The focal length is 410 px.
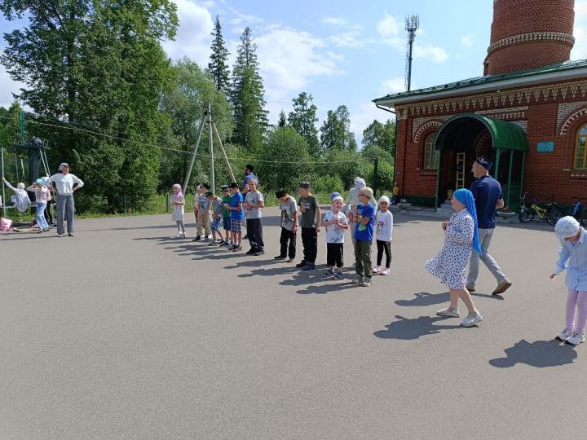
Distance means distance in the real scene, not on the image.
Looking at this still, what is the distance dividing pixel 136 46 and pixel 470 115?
1888 centimetres

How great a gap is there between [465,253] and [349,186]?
152ft

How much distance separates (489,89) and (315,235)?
14921mm

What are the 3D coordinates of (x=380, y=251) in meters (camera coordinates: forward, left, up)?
(7.79, -1.66, -0.60)

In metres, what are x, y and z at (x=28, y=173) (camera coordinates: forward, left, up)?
(18.53, 12.07, 2.10)

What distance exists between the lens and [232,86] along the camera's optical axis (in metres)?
58.3

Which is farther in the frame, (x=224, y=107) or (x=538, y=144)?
(x=224, y=107)

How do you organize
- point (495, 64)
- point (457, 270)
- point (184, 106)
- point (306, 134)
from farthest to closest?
point (306, 134), point (184, 106), point (495, 64), point (457, 270)

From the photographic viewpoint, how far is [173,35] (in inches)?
1057

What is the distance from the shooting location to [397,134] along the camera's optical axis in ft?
75.9

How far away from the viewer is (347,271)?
777 cm

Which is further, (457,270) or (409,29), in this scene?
(409,29)

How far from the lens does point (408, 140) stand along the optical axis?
73.7 ft

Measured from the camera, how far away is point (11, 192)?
1631cm

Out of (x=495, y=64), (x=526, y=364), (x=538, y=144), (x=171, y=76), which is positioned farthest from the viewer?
(x=171, y=76)

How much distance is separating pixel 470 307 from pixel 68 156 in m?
22.8

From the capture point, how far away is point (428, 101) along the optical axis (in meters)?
21.3

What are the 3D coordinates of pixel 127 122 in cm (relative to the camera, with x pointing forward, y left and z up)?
(2358, 960, 564)

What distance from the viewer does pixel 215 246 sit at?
409 inches

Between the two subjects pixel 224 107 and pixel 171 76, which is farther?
pixel 224 107

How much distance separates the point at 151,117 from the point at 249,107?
32.9m

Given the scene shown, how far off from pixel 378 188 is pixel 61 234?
36667 millimetres

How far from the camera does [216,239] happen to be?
452 inches
